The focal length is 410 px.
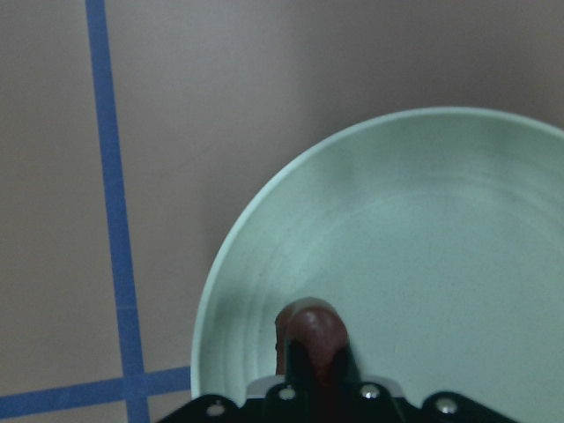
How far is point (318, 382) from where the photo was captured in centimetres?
13.3

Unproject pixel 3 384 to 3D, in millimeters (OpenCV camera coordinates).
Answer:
(-128, 79, 183)

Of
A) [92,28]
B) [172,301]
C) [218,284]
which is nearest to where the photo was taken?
[218,284]

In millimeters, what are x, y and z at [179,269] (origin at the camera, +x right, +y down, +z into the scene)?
(-49, 27, 186)

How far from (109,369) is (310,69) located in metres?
0.166

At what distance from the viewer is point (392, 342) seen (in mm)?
172

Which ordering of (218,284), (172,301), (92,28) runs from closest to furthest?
(218,284), (172,301), (92,28)

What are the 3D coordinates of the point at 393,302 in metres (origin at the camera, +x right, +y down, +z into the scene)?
(0.046, 0.039, 0.174)

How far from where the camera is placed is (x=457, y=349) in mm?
170

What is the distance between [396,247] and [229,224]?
0.246 feet

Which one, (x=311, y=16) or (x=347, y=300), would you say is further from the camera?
(x=311, y=16)

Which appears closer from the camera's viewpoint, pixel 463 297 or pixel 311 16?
pixel 463 297

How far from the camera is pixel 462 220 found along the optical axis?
0.579 ft

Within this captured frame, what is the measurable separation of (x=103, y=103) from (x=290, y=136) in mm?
94

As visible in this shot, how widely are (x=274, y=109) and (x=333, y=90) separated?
0.029m

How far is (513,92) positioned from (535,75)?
0.044ft

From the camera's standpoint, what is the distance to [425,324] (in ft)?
0.563

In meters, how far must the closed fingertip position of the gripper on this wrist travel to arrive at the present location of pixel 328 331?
0.030

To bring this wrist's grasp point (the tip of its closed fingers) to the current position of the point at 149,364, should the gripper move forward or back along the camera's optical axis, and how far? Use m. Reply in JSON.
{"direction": "forward", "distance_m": 0.020}

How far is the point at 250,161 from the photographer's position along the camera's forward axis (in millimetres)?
191

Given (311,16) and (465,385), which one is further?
(311,16)

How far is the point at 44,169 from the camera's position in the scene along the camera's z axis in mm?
197

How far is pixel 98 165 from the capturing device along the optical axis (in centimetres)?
19.5

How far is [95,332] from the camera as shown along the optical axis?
7.25 inches

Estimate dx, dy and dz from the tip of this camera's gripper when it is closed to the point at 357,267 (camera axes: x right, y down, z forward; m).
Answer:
(0.019, -0.034, 0.016)

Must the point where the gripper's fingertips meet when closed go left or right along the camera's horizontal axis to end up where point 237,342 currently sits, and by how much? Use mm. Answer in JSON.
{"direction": "left", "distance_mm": 32}

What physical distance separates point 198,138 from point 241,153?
0.022m
